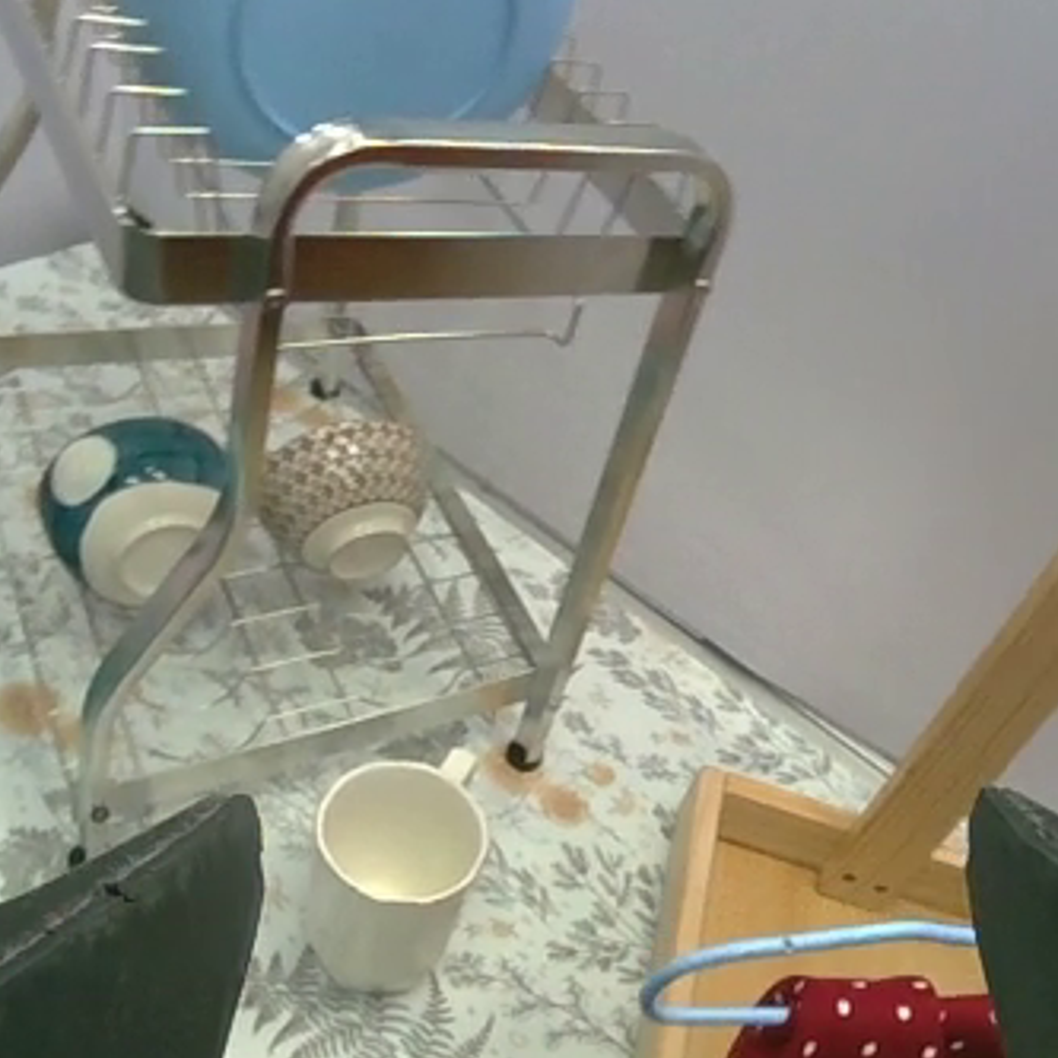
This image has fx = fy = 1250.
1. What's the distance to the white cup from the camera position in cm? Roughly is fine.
64
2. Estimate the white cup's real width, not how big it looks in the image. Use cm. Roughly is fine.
8
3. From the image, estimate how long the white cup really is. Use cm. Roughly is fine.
12
